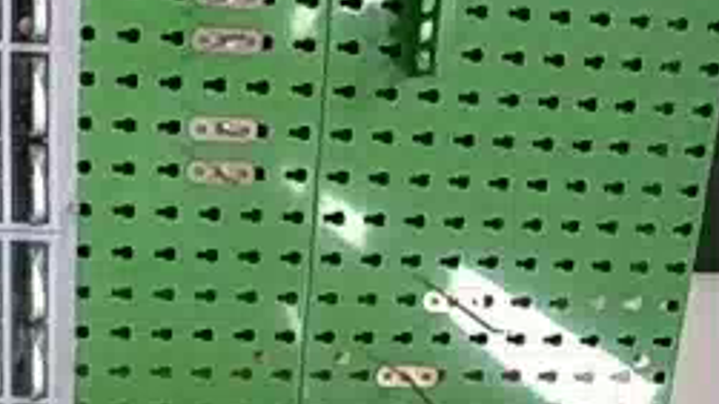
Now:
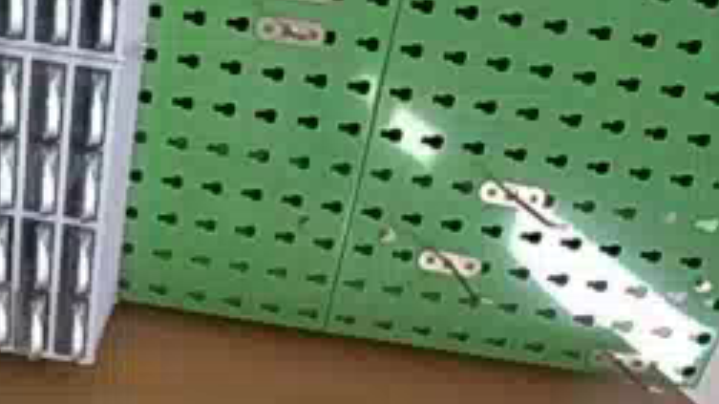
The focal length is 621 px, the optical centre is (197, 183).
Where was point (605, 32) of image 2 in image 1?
[509, 141]
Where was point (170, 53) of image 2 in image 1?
[104, 205]
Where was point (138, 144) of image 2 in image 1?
[82, 300]
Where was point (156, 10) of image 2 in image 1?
[84, 165]
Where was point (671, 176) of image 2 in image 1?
[592, 263]
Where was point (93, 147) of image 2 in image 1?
[36, 321]
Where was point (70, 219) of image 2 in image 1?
[18, 398]
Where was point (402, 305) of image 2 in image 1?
out of view
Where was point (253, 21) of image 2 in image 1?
[183, 166]
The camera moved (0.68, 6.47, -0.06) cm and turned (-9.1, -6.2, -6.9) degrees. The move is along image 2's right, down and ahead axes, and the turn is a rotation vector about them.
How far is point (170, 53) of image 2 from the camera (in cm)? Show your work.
In image 1: (104, 205)
Lens distortion: small
Without the rotation = (104, 205) rotated by (9.1, 6.2, 6.9) degrees = (175, 99)
Shift in y = 99 - 53 = 46 px
Pixels from centre = 99 - 183 = -84 px
Depth = (focal length * move down - pixels from centre * move ahead) / shift = (621 * 6.47 - (-84) * (-0.06)) / 46 = (4017.87 - 5.04) / 46 = 4012.83 / 46 = 87.2 cm
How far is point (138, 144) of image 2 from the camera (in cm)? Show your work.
In image 1: (82, 300)
Lens distortion: small
Without the rotation = (82, 300) rotated by (9.1, 6.2, 6.9) degrees = (145, 189)
Shift in y = 189 - 144 = 45 px
Pixels from centre = 189 - 183 = 6 px
Depth = (focal length * move down - pixels from centre * move ahead) / shift = (621 * 6.47 - 6 * (-0.06)) / 45 = (4017.87 - (-0.36)) / 45 = 4018.23 / 45 = 89.3 cm
